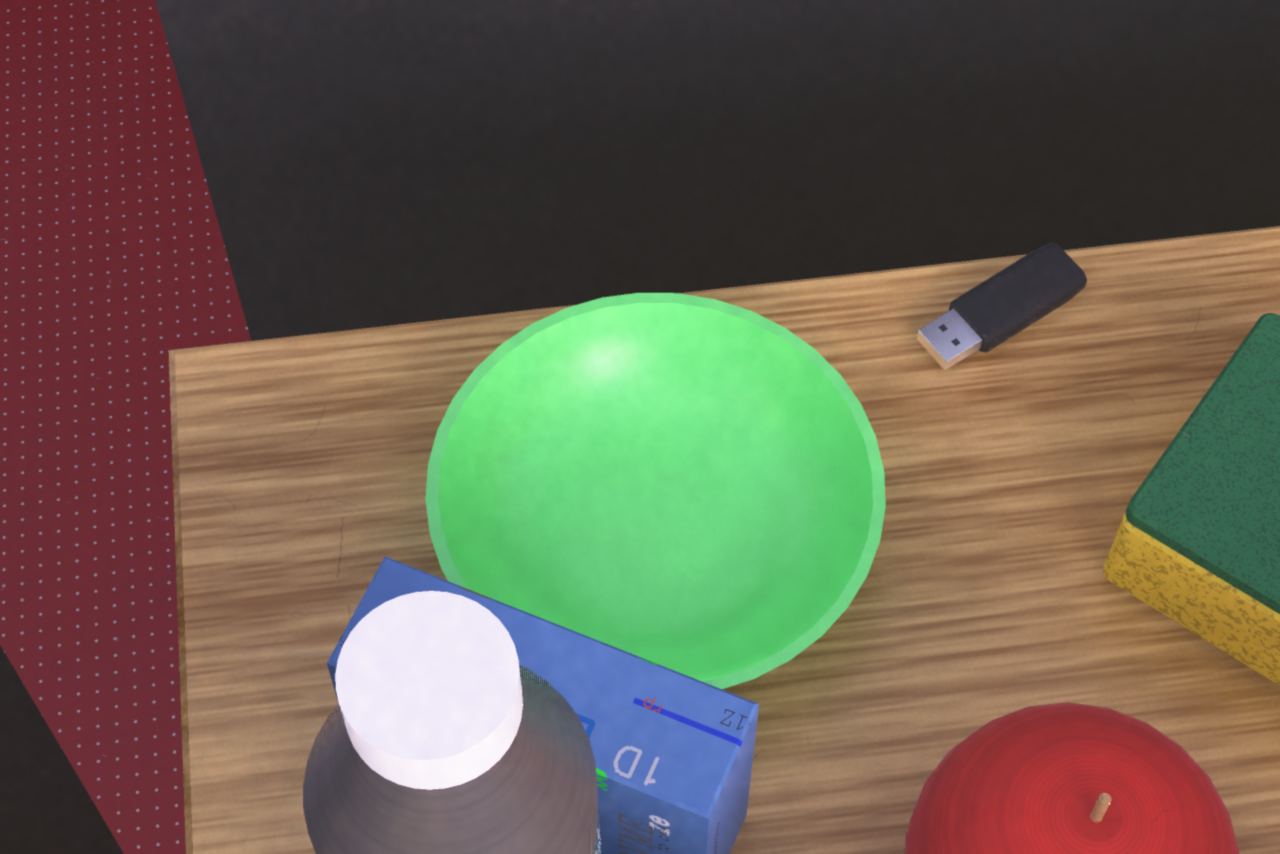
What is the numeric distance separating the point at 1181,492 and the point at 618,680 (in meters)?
0.148

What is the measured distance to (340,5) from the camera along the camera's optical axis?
750 millimetres

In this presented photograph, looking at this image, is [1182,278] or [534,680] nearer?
[534,680]

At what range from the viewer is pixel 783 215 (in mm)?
889

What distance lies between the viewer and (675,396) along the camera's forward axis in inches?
22.90

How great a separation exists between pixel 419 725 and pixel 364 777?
0.025 m

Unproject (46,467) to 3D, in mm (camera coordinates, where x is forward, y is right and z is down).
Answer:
(1558, -407, 28)

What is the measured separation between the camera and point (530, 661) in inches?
18.88

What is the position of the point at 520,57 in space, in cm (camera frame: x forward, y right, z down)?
(78.5, -4.1, -12.8)

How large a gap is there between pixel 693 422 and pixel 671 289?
0.348 meters

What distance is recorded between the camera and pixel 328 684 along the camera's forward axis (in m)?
0.550

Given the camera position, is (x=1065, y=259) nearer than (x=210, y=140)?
Yes

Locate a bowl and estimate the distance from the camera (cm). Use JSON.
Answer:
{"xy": [661, 483], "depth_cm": 57.3}

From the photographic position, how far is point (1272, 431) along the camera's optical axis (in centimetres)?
54.2

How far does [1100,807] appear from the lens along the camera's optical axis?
45.6 centimetres

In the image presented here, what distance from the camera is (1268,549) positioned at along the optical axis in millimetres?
527

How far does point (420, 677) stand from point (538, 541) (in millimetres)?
194

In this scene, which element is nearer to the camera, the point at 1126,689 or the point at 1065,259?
the point at 1126,689
